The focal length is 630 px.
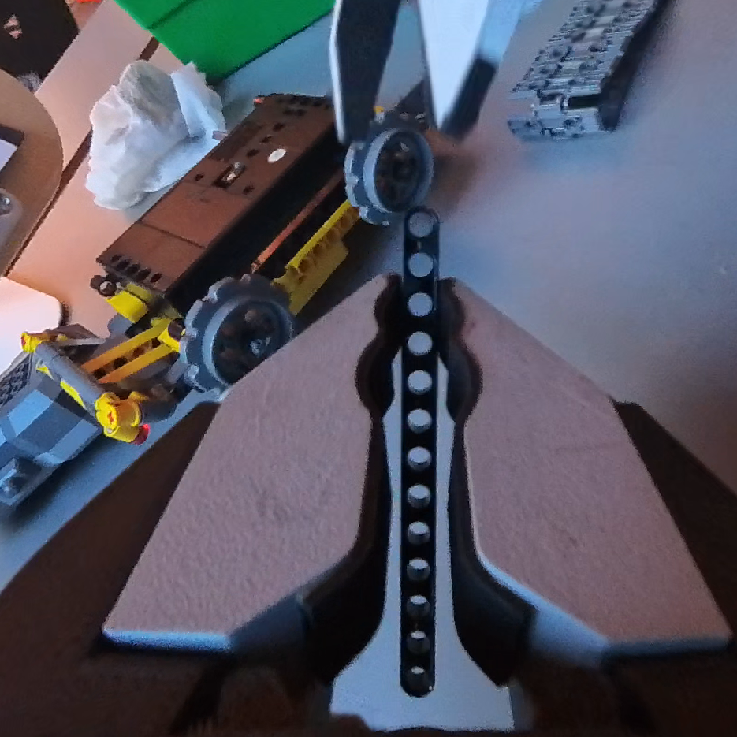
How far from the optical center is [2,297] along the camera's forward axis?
1.361 ft

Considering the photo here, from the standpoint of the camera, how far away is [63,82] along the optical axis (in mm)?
598

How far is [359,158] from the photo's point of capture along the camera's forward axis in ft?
0.695

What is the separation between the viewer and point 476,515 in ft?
0.252

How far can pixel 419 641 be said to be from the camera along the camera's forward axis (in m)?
0.130

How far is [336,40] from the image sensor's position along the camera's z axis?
6.29 inches

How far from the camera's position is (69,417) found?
0.878ft

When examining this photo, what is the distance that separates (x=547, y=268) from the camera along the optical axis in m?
0.216

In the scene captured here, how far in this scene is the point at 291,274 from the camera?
0.783 feet

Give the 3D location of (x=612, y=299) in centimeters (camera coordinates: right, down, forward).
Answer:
(7.9, -2.3, 19.7)
